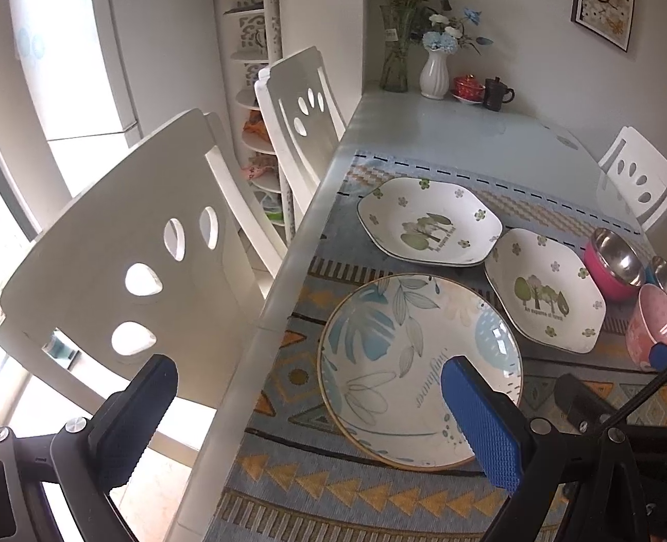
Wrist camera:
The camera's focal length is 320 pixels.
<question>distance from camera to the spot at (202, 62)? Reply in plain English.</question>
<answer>Along the camera's viewing axis, the spot at (202, 62) is 85.4 centimetres out.</answer>
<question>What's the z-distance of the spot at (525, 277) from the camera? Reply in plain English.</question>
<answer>The spot at (525, 277) lies at roughly 36.6 centimetres from the camera.</answer>
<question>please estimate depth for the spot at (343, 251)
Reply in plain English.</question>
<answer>The spot at (343, 251) has a depth from the camera of 39.4 centimetres.</answer>
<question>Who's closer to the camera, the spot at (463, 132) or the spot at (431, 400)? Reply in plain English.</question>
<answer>Looking at the spot at (463, 132) and the spot at (431, 400), what sits nearer the lens is the spot at (431, 400).</answer>
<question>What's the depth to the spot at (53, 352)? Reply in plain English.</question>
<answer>Looking through the camera, the spot at (53, 352) is about 94.8 centimetres away.</answer>
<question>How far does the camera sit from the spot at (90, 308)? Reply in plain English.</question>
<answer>The spot at (90, 308) sits 22.1 centimetres from the camera.</answer>
